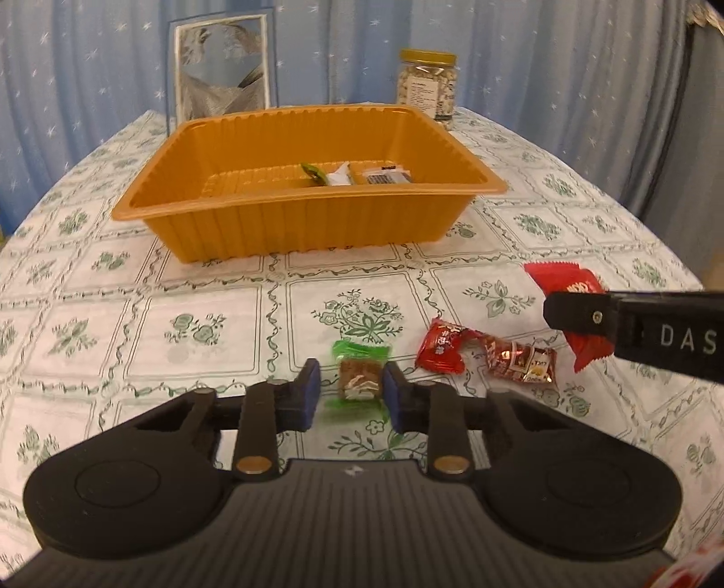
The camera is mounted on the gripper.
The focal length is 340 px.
Q: What depth does the camera see the spot at 630,415 at?
[A] 20.7 cm
[B] 14.2 cm
A: B
Q: What depth does the camera see the spot at 381,41 at?
[A] 65.7 cm
[B] 134.9 cm
[C] 15.6 cm
[D] 32.0 cm
A: A
Q: What depth does the camera see the spot at 271,187 at?
[A] 20.1 cm
[B] 32.7 cm
[C] 53.3 cm
A: B
Q: What depth does the camera see the spot at 605,362 at?
[A] 3.7 cm
[B] 8.1 cm
[C] 17.4 cm
[D] 37.5 cm
A: C
Q: What depth does the camera see the spot at 117,168 at?
[A] 18.0 cm
[B] 12.1 cm
[C] 39.5 cm
[D] 26.6 cm
A: C
Q: What depth does the camera see the spot at 446,143 at?
[A] 59.8 cm
[B] 27.7 cm
[C] 129.3 cm
[D] 279.5 cm
A: B
Q: What's the range from the camera to the spot at 391,127?
[A] 10.2 cm
[B] 19.1 cm
[C] 35.7 cm
A: C
Q: So how far is the spot at 381,41 from the spot at 630,415?
[A] 161.4 cm
[B] 84.8 cm
[C] 584.4 cm
[D] 307.1 cm
A: B
